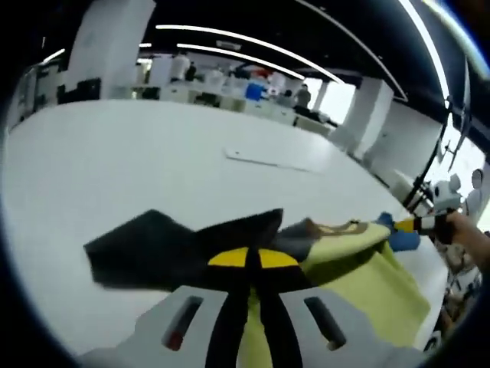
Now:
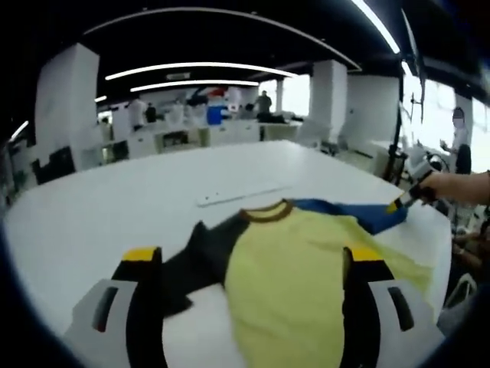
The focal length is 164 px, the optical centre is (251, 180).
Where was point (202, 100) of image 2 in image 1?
[244, 75]
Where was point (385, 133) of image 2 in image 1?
[411, 168]
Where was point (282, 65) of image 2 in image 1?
[332, 68]
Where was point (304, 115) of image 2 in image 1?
[338, 122]
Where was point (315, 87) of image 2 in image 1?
[358, 99]
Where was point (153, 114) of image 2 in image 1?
[192, 73]
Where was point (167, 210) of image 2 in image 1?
[189, 150]
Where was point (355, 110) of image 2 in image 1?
[389, 135]
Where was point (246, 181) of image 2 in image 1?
[278, 152]
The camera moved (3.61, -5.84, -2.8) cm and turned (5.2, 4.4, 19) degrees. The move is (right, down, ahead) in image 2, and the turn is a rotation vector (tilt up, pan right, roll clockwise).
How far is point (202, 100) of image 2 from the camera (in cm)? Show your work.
In image 1: (244, 75)
Lens distortion: too large to triangulate
Depth by eye ≈ 525.8 cm
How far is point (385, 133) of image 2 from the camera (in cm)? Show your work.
In image 1: (411, 168)
Lens distortion: too large to triangulate
Depth by eye ≈ 312.3 cm
